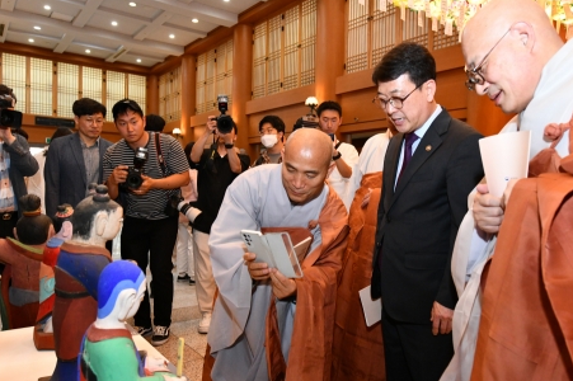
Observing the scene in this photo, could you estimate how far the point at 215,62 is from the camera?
1114cm

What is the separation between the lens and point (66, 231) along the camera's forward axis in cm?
170

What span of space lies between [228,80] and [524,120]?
10.1 m

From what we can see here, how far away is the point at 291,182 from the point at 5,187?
1.91 metres

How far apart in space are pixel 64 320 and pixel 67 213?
28.8 inches

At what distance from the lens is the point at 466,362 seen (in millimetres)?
1163

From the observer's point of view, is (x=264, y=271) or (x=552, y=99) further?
(x=264, y=271)

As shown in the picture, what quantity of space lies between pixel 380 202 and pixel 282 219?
1.28 ft

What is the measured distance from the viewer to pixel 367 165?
2.46 m

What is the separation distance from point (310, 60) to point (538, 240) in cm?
780

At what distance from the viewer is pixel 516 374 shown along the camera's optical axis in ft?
2.76

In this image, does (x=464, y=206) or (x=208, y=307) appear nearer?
(x=464, y=206)

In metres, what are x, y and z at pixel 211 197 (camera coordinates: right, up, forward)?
(-0.54, -0.05, 3.29)

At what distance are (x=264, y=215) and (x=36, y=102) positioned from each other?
12593 millimetres

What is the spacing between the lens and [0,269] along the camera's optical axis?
288cm

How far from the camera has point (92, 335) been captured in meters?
0.88

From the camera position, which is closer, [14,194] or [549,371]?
[549,371]

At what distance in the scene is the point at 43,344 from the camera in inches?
70.8

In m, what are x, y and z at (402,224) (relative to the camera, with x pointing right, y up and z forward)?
(0.40, -0.12, 1.52)

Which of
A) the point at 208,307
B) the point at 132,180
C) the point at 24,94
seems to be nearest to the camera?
the point at 132,180

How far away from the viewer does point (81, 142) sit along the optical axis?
301cm

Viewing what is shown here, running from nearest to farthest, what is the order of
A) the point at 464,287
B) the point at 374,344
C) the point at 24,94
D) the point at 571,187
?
the point at 571,187 → the point at 464,287 → the point at 374,344 → the point at 24,94

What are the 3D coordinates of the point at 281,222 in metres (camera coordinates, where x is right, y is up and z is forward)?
(-0.02, -0.12, 1.71)
